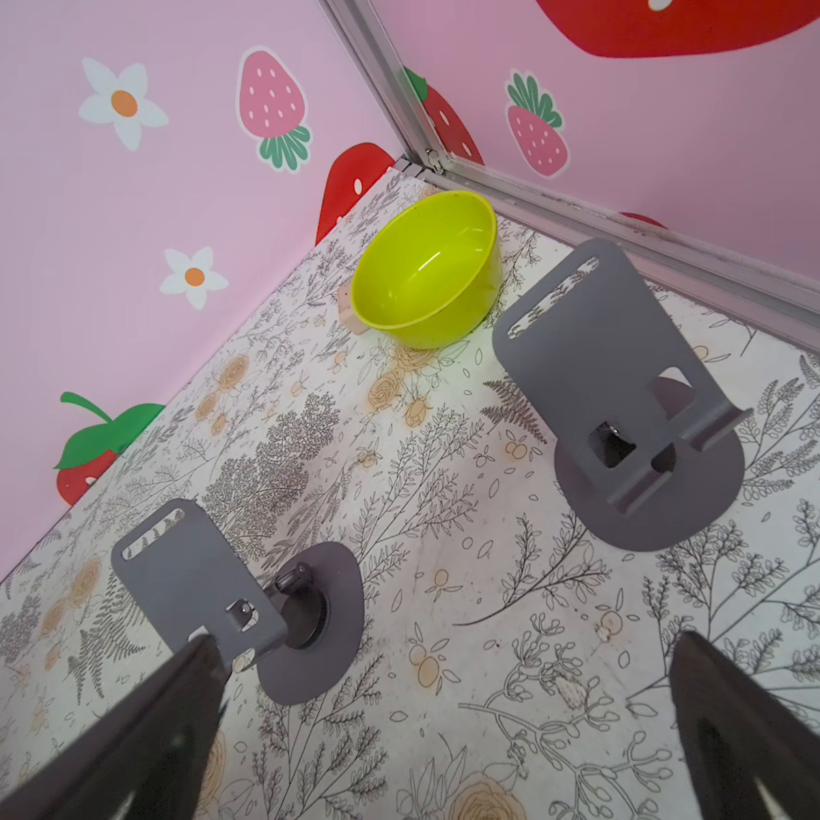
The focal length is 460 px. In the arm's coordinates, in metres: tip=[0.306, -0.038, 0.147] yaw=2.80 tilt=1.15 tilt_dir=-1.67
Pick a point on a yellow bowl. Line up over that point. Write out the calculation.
Yellow bowl: pixel (428, 270)
Going straight down, the gripper lands at: (597, 705)
Error right in the picture ~ -0.072 m
Error up in the picture ~ 0.271 m
Picture right, in the arm's axes = (cos(yaw), sin(yaw)) = (cos(2.80), sin(2.80)) = (-0.942, 0.335)
Picture up, in the arm's axes = (-sin(yaw), cos(yaw)) = (-0.335, -0.942)
Move = error right * picture right + error up * picture up = -0.072 * (-0.942, 0.335) + 0.271 * (-0.335, -0.942) = (-0.023, -0.279) m
New position = tip + move = (0.306, -0.038) + (-0.023, -0.279) = (0.283, -0.317) m
Length of the move = sqrt((-0.023)**2 + (-0.279)**2) = 0.280 m
Lined up to begin with (within 0.02 m)? 0.280 >= 0.02, so no
